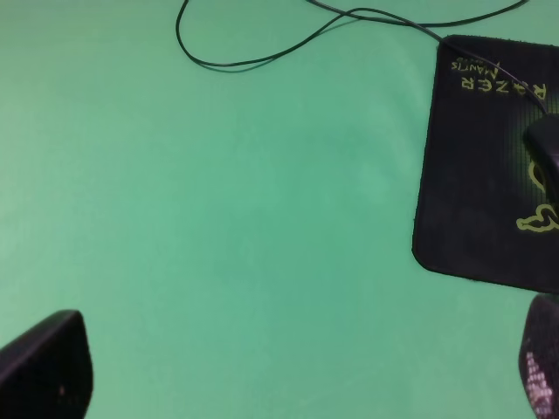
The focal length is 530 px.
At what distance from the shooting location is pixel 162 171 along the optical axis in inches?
16.76

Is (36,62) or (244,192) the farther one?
(36,62)

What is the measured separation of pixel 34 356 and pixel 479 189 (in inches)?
14.41

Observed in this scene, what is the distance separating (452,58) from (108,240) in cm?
33.3

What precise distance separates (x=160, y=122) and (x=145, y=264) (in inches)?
5.22

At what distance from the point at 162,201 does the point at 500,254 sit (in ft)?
0.827

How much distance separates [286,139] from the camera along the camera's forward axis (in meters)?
0.439

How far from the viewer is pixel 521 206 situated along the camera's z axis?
0.397 m

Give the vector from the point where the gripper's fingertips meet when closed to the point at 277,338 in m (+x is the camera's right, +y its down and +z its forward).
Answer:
(-0.008, 0.054, 0.230)

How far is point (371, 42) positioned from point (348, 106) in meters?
0.081

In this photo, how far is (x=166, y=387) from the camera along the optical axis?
1.113ft

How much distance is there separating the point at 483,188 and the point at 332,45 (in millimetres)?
194

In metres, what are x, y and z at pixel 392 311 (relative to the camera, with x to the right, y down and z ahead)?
(0.074, 0.067, 0.361)

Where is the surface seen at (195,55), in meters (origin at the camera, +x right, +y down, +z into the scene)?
(-0.082, -0.145, 0.492)

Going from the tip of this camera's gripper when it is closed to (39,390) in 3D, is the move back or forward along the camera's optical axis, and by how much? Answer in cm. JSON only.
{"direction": "back", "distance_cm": 2.1}

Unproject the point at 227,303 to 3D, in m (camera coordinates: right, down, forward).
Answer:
(-0.039, 0.063, 0.367)

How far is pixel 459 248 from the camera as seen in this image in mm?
381

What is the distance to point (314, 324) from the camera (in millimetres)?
358

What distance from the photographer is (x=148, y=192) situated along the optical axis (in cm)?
41.6

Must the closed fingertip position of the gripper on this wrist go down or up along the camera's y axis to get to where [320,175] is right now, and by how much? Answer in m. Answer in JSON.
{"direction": "up", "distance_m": 0.059}

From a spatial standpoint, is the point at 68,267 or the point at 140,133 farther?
the point at 140,133

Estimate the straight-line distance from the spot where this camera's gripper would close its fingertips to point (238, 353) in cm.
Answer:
23.6

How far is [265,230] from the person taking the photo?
1.297ft

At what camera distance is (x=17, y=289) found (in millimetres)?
377

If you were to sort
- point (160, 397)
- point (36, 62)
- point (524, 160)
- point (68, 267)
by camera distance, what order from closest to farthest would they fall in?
point (160, 397) → point (68, 267) → point (524, 160) → point (36, 62)

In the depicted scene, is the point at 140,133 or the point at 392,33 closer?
the point at 140,133

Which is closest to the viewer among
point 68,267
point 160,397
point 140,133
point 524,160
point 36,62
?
point 160,397
